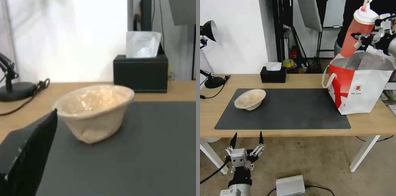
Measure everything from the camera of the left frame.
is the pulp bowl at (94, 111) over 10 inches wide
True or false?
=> false
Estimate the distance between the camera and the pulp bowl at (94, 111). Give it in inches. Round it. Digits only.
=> 15
